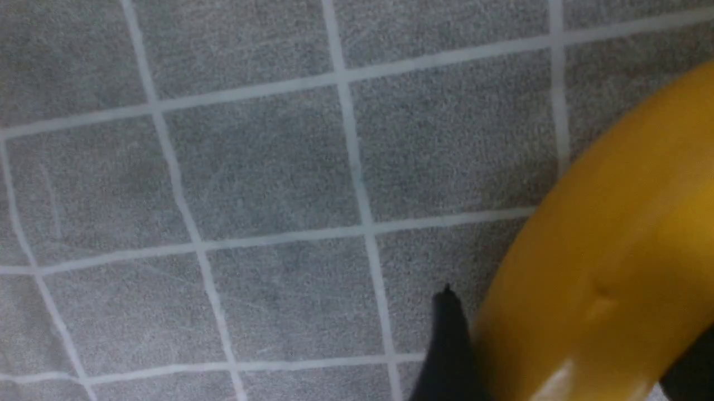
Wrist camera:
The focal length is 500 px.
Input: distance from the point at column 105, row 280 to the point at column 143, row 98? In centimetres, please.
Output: approximately 5.9 cm
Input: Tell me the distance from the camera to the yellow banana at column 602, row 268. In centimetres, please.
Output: approximately 8.6 cm
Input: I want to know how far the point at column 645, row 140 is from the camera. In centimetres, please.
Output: approximately 8.7 cm
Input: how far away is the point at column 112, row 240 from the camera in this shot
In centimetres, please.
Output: approximately 15.3 cm
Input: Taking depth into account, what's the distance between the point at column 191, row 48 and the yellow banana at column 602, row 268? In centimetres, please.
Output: approximately 11.1 cm
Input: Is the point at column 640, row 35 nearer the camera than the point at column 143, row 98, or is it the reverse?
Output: the point at column 640, row 35
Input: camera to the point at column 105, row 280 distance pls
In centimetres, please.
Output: approximately 15.8 cm
